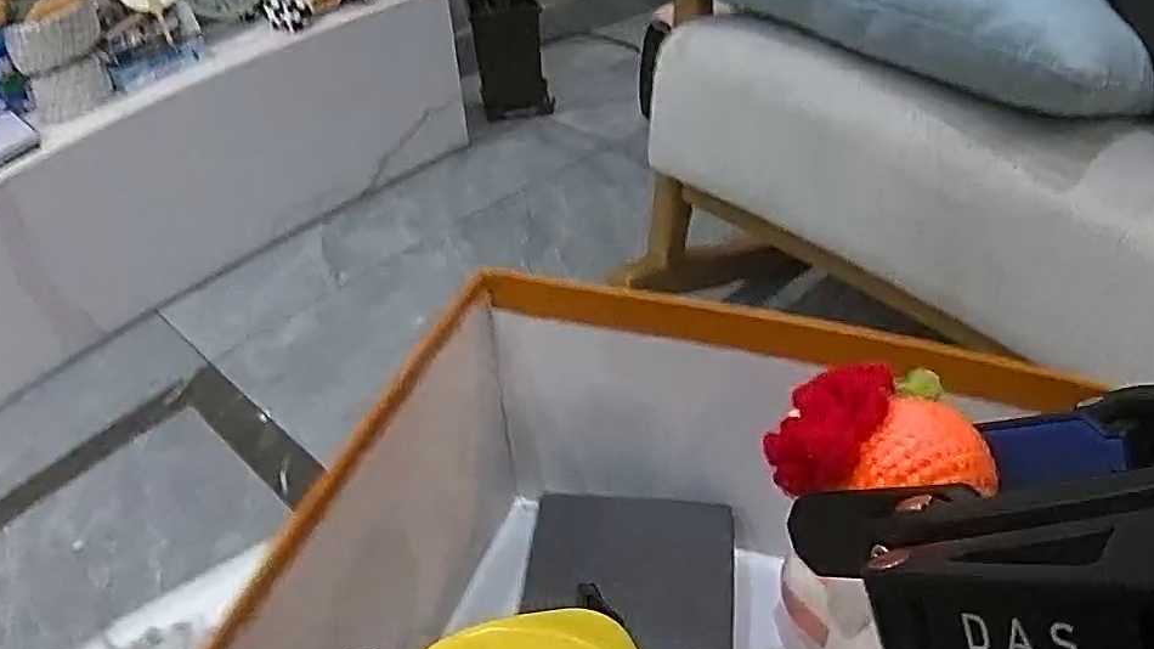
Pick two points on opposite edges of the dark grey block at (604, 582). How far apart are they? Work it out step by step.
Physical size ≈ 7.0 cm
Edge pixels: (525, 575), (733, 594)
Size in pixels = √((733 − 525)² + (594 − 575)²) = 209 px
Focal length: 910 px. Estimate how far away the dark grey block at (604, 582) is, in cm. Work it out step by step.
Depth = focal length × physical size ÷ size in pixels = 910 × 7.0 ÷ 209 = 30.5 cm
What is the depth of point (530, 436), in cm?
34.3
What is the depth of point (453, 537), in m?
0.320
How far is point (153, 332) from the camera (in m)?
1.206
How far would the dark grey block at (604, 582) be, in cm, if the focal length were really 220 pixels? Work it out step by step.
Depth = focal length × physical size ÷ size in pixels = 220 × 7.0 ÷ 209 = 7.4 cm
